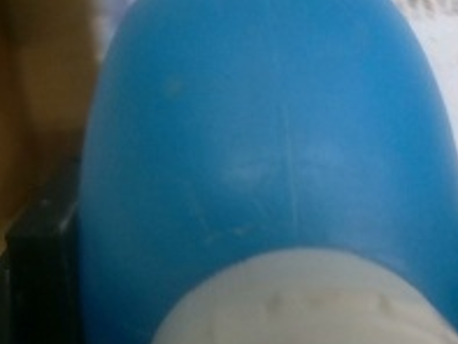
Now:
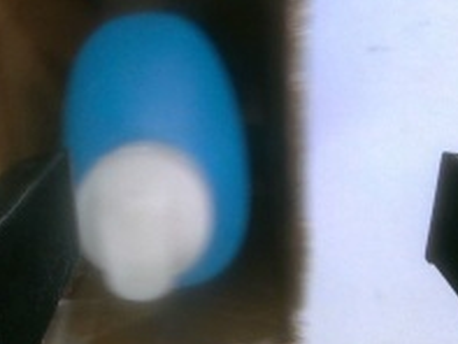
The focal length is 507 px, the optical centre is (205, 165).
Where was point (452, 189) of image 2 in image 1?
on the gripper
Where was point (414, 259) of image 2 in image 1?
hidden
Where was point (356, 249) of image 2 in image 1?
hidden
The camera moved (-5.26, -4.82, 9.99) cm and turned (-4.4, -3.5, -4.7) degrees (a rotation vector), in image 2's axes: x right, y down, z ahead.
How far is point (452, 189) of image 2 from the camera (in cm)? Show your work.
Same point in image 1: it moves with the camera, so can't triangulate
Depth ≈ 9.3 cm
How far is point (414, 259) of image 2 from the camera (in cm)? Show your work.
Same point in image 1: hidden, so can't triangulate
Depth ≈ 32.7 cm
